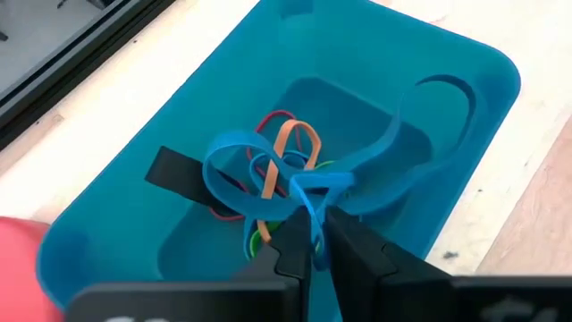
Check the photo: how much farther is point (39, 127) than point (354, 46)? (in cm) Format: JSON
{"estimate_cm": 5.3}
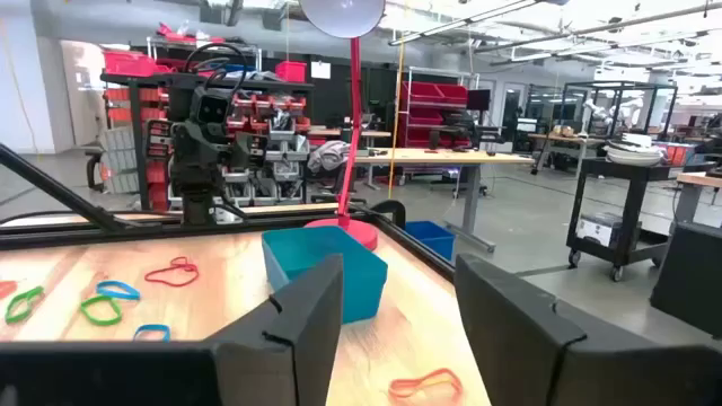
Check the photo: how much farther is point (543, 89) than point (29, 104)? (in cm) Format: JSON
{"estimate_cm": 116.5}
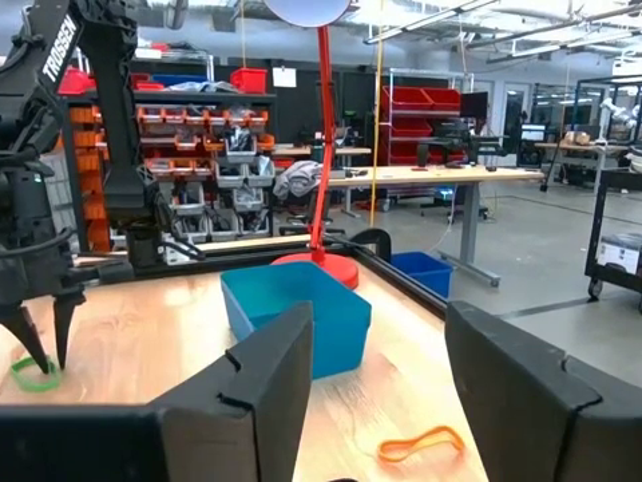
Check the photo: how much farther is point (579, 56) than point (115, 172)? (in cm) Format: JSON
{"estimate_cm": 450.4}
